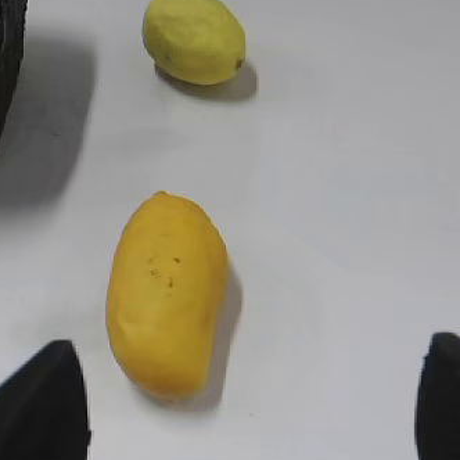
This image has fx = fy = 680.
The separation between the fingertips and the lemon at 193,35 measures 38.8 centimetres.
